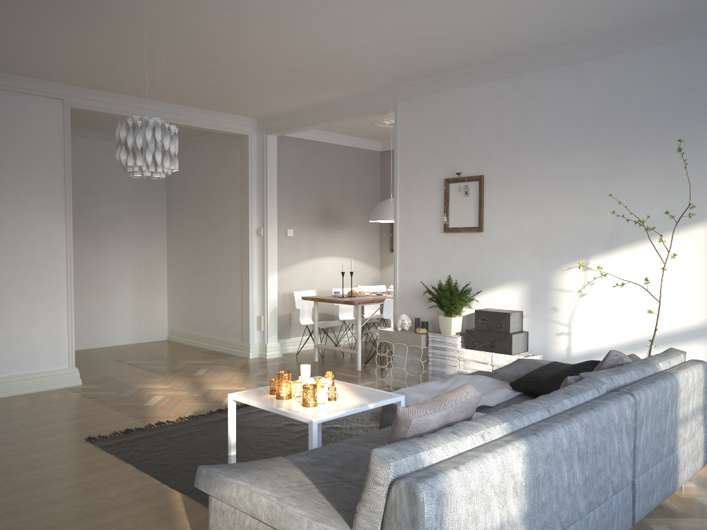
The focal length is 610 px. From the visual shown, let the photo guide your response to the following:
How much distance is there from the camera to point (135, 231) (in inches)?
324

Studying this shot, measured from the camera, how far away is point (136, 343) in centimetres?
830

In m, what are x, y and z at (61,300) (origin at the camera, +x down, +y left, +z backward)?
(0.24, 2.72, -5.69)

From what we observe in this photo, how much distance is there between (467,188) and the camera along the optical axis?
5.17 meters

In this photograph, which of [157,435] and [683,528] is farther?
[157,435]

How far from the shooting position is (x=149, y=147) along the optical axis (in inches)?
135

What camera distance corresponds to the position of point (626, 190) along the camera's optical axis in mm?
4244

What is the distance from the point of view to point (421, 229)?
18.1 ft

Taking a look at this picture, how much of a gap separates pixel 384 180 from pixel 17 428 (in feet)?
18.6

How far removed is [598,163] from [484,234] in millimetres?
1065

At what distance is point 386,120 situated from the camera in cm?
707

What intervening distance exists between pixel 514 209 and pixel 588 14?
1.53 m

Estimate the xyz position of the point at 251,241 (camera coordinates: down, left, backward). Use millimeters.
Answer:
(-393, 1194, -7176)

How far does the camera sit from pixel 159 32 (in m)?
4.21

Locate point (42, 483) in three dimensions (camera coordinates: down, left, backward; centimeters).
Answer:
(116, 173, -341)

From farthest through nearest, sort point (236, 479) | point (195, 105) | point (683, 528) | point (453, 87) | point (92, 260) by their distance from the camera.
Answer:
1. point (92, 260)
2. point (195, 105)
3. point (453, 87)
4. point (683, 528)
5. point (236, 479)

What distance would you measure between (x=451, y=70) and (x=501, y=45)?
0.68 metres

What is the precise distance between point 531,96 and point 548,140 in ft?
1.26

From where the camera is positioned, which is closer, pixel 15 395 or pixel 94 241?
pixel 15 395

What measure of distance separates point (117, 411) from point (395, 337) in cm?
238

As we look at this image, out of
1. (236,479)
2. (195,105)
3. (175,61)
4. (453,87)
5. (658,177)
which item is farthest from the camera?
(195,105)

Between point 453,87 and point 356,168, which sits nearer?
point 453,87

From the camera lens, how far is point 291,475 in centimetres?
228
